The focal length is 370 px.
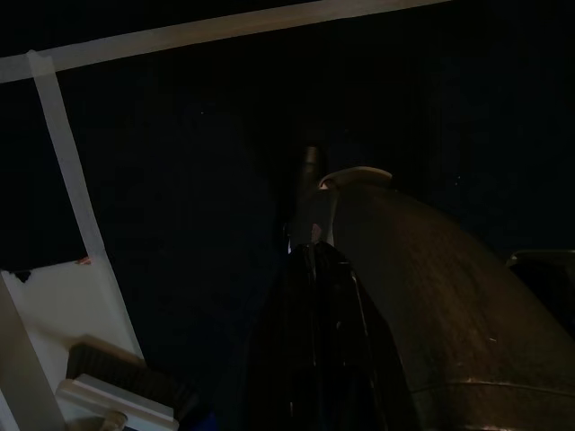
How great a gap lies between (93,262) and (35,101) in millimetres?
276

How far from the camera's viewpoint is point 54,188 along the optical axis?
0.597 m

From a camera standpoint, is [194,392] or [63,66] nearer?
[63,66]

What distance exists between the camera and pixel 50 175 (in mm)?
591

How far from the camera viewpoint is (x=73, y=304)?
25.91 inches

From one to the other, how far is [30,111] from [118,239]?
23.9cm

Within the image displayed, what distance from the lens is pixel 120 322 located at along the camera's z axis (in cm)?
67.7

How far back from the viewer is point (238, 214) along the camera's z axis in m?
0.647

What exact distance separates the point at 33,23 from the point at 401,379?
2.261 feet

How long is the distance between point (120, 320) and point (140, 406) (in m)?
0.163

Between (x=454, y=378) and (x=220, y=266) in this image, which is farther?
(x=220, y=266)

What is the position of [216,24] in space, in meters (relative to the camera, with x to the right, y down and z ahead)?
(-0.115, -0.294, 0.563)

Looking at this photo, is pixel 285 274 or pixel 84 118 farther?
pixel 84 118

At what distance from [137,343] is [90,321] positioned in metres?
0.093

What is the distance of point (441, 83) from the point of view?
0.633 meters

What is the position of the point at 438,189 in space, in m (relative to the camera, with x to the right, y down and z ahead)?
(0.273, -0.046, 0.674)

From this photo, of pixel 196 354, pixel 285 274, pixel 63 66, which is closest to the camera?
pixel 285 274

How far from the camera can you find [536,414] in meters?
0.088

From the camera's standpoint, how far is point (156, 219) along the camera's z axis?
2.085ft

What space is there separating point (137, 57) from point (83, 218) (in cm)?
28.2

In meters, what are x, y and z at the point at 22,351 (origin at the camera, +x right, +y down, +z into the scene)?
(-0.475, 0.243, 0.646)

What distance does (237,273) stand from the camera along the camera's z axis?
67.8 centimetres

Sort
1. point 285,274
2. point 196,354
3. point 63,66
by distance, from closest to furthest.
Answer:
point 285,274 < point 63,66 < point 196,354
